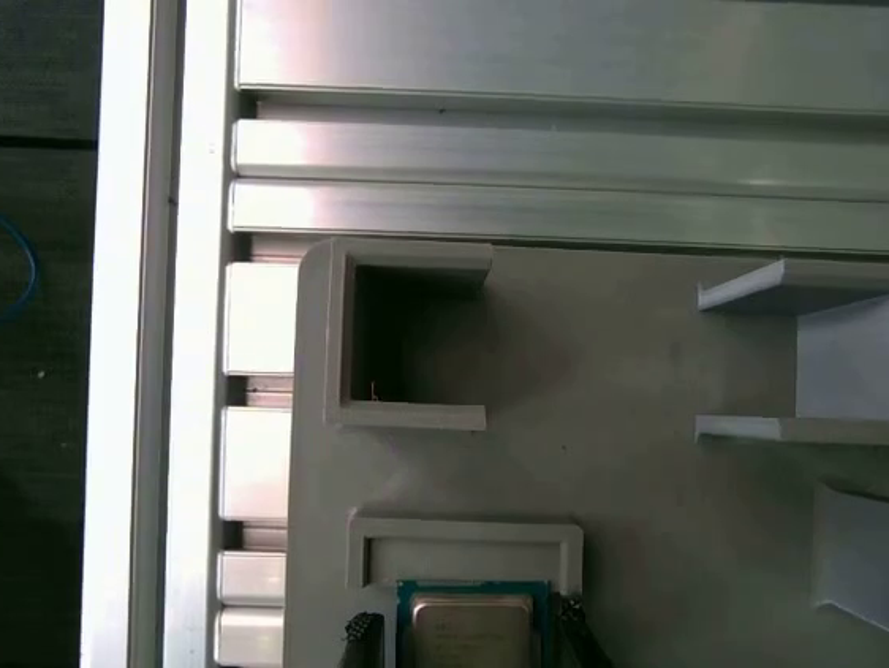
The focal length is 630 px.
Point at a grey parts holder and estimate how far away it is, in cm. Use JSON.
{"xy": [864, 317], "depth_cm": 14.4}
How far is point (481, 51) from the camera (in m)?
0.175
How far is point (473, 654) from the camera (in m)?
0.153
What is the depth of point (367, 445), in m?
0.167
